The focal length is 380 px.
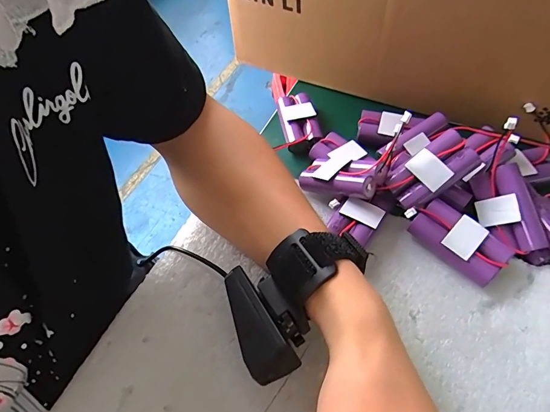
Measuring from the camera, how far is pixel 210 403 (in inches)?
9.33

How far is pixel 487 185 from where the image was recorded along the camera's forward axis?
0.969 ft

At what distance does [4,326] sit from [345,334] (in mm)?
192

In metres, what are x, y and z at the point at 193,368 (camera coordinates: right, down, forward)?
(-0.053, 0.107, 0.248)

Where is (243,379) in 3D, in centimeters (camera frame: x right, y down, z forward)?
(-2.0, 11.2, 24.4)

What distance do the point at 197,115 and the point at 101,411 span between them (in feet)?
0.69

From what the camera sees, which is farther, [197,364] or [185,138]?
[185,138]

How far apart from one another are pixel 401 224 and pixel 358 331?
14.6 centimetres

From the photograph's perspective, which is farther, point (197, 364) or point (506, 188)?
point (506, 188)

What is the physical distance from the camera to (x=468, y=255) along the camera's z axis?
264 millimetres

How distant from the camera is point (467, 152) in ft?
0.92

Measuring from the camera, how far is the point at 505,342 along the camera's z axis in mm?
249

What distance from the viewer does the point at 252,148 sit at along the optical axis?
0.923 ft

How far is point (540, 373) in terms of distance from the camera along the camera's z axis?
0.24m

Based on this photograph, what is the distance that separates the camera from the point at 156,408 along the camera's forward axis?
23.6 centimetres

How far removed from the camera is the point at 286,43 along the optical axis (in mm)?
389

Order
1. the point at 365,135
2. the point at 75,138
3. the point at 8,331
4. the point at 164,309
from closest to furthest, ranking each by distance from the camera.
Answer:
the point at 8,331
the point at 75,138
the point at 164,309
the point at 365,135

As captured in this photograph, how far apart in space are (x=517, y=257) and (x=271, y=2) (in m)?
0.31

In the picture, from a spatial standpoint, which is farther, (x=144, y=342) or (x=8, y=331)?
(x=144, y=342)

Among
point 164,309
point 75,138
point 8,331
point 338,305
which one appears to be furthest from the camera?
point 164,309

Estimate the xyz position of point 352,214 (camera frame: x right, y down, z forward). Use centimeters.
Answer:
(5.9, 0.7, 28.6)

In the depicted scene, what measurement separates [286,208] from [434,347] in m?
0.14

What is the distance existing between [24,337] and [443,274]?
283mm
